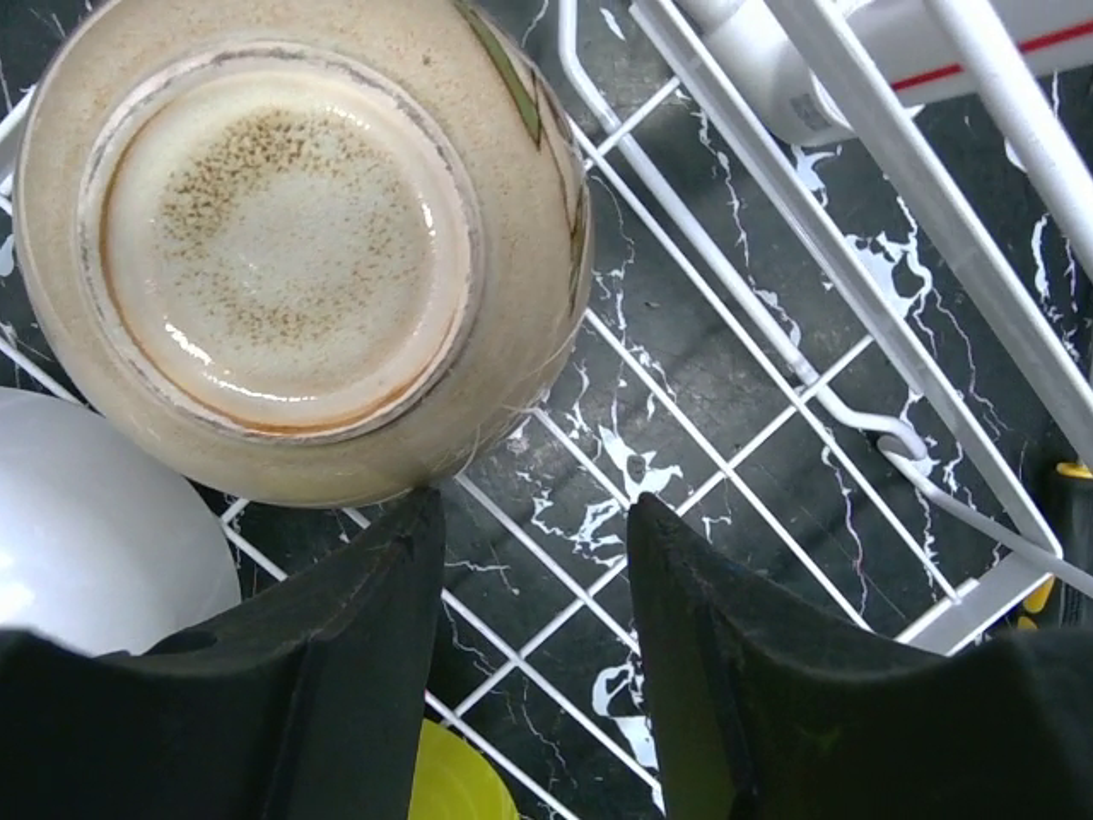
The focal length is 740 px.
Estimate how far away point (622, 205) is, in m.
0.220
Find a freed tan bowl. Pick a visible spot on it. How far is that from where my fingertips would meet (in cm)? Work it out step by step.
Where the fingertips would meet: at (531, 505), depth ≈ 14.9 cm
Freed tan bowl: at (303, 212), depth ≈ 10.8 cm
Ahead = object depth - fingertip depth = 10.8 - 14.9 = -4.1 cm
Right of the fingertips ≈ -3.3 cm
Down from the fingertips ≈ -4.8 cm
Total distance = √(ahead² + right² + down²) = √((-4.1)² + (-3.3)² + (-4.8)²) = 7.1 cm
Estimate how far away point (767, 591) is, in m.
0.093
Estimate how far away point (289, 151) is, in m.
0.105
